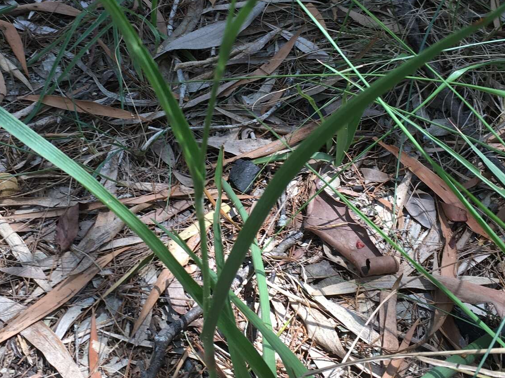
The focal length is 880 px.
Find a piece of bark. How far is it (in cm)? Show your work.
Pixel: (346, 237)
Edges: (309, 201), (394, 273)
Size in pixels = √((394 - 309)² + (273 - 201)²) = 111 px
Physical size ≈ 6.2 cm
Distance = focal length × physical size / size in pixels = 880 × 6.2 / 111 = 49.2 cm
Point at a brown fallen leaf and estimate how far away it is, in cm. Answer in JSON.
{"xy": [46, 302], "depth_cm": 46.3}
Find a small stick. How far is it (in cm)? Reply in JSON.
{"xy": [160, 356], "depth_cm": 44.1}
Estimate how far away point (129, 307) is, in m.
0.47
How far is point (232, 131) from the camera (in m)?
0.53
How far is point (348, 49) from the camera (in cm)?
54.8
